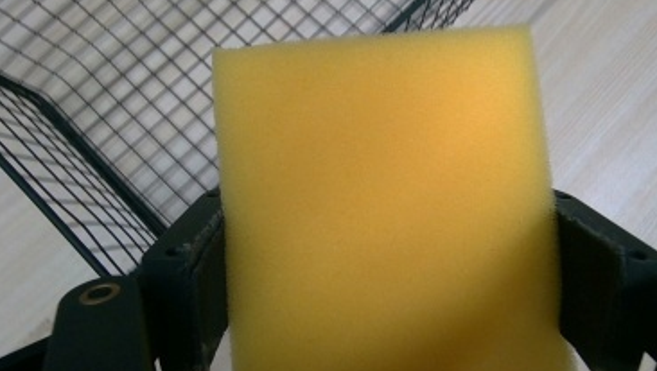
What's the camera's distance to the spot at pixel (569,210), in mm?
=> From the lens, the spot at pixel (569,210) is about 76mm away.
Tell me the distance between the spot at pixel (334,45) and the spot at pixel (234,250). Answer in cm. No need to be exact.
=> Measured in 3D, the distance from the spot at pixel (334,45) to the spot at pixel (234,250) is 4cm.
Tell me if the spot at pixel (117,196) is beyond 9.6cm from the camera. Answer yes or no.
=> yes
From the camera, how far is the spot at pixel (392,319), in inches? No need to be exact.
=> From the lens, the spot at pixel (392,319) is about 3in away.
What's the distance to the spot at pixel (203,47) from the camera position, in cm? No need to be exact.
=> The camera is separated from the spot at pixel (203,47) by 24cm.
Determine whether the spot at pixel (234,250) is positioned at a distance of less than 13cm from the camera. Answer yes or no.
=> yes
